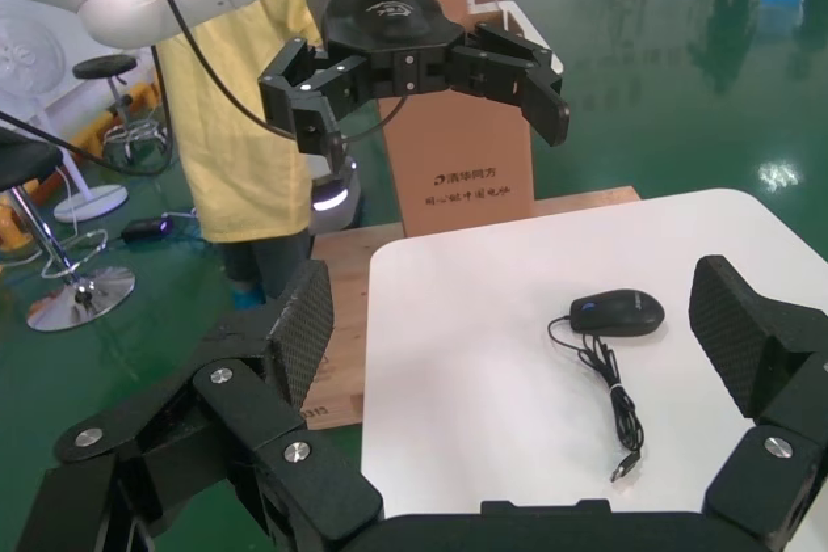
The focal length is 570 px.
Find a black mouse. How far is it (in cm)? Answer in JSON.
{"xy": [621, 312], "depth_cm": 54.6}
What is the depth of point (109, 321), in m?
1.72
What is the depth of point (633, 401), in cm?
48.9
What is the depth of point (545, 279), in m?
0.62
